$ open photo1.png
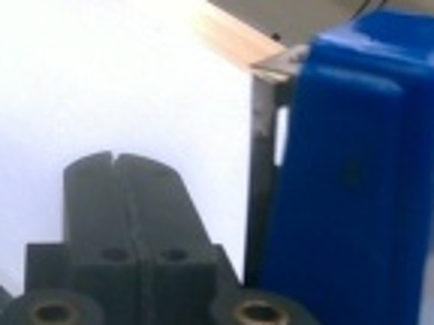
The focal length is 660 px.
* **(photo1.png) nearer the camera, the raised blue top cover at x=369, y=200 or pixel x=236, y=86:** the raised blue top cover at x=369, y=200
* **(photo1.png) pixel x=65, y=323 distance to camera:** 6.5 cm
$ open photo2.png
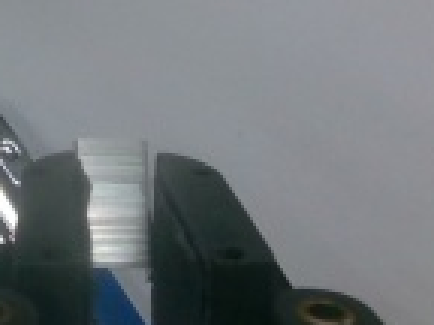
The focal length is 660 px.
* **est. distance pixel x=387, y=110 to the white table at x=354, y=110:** 1.0 cm
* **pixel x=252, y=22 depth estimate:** 24.2 cm
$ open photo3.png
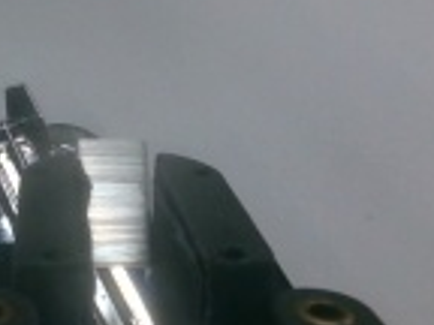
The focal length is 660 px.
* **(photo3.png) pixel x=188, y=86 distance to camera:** 22.1 cm
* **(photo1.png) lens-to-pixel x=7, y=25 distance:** 29.0 cm
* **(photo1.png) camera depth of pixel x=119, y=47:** 31.4 cm
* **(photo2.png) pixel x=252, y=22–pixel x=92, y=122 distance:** 7.3 cm
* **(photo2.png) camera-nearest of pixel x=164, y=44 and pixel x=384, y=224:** pixel x=384, y=224
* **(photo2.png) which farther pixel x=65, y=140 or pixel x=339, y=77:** pixel x=339, y=77
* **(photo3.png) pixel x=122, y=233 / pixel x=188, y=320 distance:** 1.7 cm
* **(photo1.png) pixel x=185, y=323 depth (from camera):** 7.9 cm
